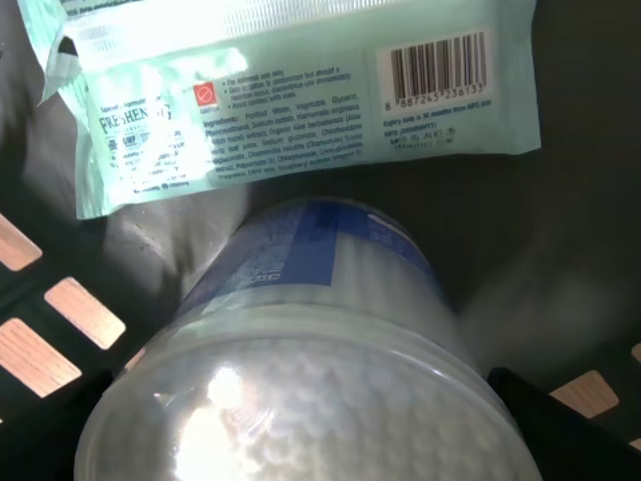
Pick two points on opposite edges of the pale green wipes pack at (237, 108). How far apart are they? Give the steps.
Actual size ≈ 12.3 cm
Edge pixels: (71, 108), (536, 108)
Size in pixels = 536 - 71 = 465 px
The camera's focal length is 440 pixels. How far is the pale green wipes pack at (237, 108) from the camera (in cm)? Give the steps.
Depth = focal length * actual size / size in pixels = 440 * 12.3 / 465 = 11.6 cm
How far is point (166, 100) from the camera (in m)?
0.110
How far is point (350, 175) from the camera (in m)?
0.128
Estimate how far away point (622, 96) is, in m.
0.110
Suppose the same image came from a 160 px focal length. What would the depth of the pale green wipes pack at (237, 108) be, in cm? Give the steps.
Depth = focal length * actual size / size in pixels = 160 * 12.3 / 465 = 4.2 cm
